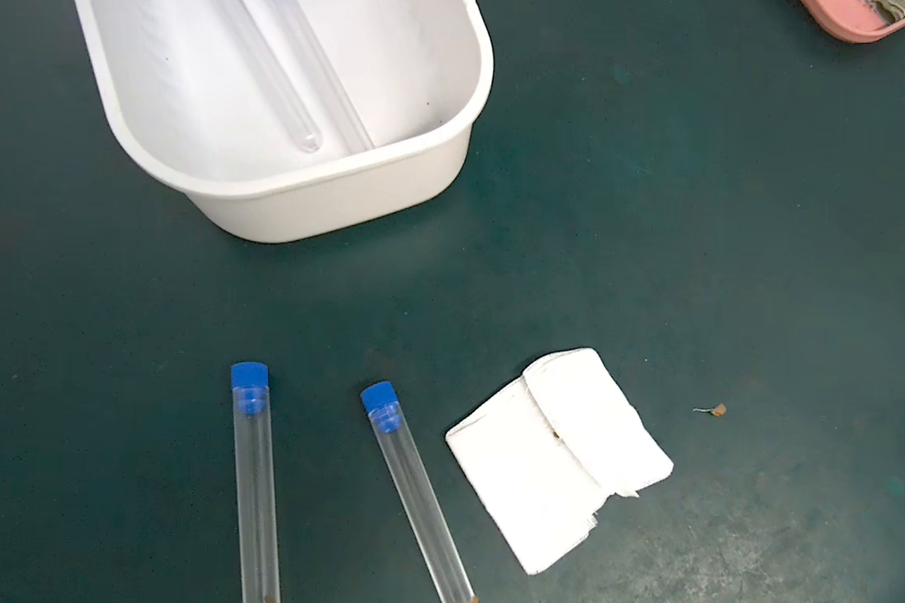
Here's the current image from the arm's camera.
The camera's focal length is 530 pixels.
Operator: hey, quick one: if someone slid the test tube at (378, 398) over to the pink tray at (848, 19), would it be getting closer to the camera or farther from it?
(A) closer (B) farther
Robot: (B)
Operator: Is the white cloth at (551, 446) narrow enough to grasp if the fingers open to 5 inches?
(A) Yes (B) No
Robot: (A)
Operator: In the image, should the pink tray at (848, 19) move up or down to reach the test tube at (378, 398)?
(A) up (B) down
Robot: (B)
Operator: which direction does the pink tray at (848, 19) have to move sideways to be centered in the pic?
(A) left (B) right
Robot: (A)
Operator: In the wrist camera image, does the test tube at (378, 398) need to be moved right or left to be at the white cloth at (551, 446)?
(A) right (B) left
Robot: (A)
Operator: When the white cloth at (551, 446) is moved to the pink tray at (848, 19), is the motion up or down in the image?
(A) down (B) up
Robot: (B)
